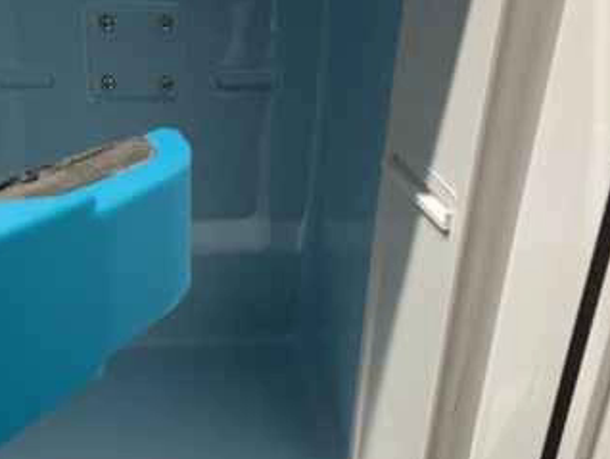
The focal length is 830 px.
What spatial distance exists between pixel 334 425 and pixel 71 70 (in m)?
0.229

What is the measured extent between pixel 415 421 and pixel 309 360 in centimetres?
16.3

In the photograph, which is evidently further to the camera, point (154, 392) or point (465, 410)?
point (154, 392)

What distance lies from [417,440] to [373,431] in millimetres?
53

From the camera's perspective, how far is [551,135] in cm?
25.4

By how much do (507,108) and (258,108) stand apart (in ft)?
0.722

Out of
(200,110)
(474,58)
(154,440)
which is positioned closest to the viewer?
(474,58)

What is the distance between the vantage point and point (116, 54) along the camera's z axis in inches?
17.27

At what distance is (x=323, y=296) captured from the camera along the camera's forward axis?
1.498 ft

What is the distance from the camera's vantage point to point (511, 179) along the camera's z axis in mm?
268

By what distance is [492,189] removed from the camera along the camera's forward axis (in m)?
0.272

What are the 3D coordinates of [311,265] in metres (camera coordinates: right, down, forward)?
(0.004, 0.021, 0.480)

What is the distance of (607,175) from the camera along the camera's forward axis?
0.784ft

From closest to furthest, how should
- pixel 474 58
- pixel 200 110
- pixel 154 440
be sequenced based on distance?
pixel 474 58
pixel 154 440
pixel 200 110

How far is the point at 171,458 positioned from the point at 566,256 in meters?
0.230

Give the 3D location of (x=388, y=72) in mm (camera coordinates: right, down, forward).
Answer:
(32, -62, 350)

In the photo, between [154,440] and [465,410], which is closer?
[465,410]

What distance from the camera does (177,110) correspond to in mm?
456

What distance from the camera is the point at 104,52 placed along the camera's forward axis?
1.435ft

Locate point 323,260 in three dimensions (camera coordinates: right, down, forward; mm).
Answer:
(10, 17, 457)

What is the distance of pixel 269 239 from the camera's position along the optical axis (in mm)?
491

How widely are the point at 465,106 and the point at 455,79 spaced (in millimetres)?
12
